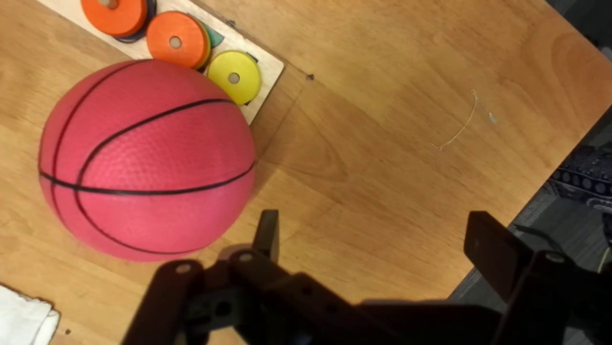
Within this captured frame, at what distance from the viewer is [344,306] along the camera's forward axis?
86mm

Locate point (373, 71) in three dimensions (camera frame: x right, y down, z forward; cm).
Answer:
(5.2, -8.1, 27.7)

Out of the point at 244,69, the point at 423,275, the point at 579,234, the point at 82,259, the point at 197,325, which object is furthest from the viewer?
the point at 579,234

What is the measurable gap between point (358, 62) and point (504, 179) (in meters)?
0.171

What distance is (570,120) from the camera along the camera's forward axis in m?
0.305

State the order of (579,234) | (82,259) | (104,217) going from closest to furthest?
(104,217), (82,259), (579,234)

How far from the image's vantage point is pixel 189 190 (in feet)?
0.579

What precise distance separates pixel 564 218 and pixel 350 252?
1.478m

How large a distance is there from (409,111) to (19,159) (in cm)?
30.8

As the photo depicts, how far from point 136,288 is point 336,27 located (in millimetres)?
281

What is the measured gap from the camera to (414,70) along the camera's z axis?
0.279 meters

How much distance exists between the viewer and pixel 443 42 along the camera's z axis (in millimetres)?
274

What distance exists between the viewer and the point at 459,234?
332mm

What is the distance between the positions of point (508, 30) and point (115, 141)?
0.946ft

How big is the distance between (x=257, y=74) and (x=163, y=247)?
132 mm

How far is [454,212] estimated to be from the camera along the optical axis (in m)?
0.324

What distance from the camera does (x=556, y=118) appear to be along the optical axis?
0.303 meters

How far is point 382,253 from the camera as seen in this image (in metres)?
0.330

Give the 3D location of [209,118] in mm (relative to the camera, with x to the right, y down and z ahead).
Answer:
(-52, -30, 186)

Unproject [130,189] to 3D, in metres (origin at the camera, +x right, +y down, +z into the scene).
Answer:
(-0.083, 0.007, 0.165)

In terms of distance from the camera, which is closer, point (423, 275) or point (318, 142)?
point (318, 142)

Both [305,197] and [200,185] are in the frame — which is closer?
[200,185]

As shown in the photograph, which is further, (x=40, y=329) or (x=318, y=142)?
(x=40, y=329)
